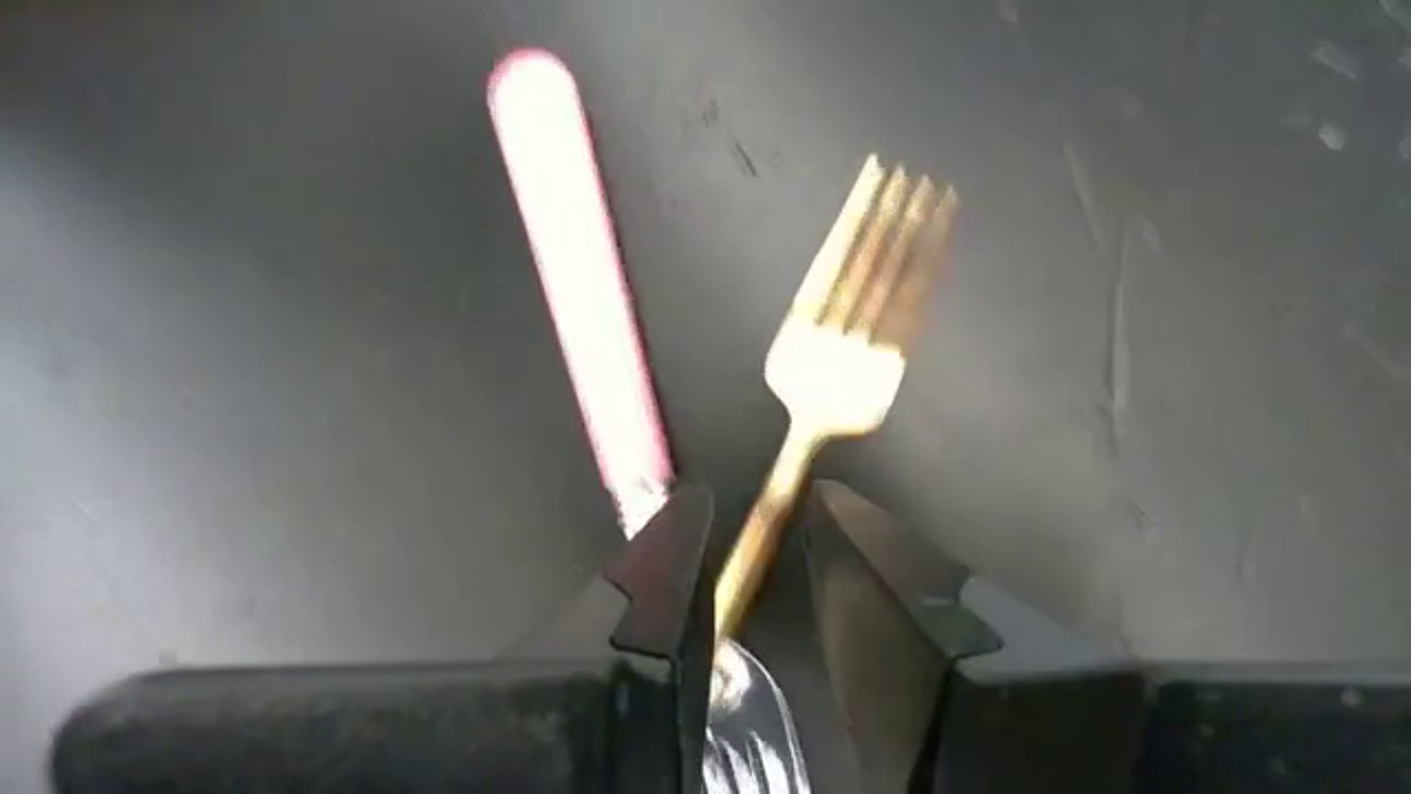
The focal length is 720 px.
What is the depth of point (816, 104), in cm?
15.5
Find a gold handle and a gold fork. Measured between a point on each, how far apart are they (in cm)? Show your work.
Gold handle: pixel (752, 554), depth ≈ 14.6 cm
Gold fork: pixel (834, 365), depth ≈ 14.7 cm
Offset in the image plane ≈ 4.2 cm
Depth offset = 14.7 − 14.6 = 0.1 cm
Total distance = √(offset in the image plane² + depth offset²) = √(4.2² + 0.1²) = 4.2 cm
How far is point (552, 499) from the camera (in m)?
0.15
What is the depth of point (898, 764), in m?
0.07
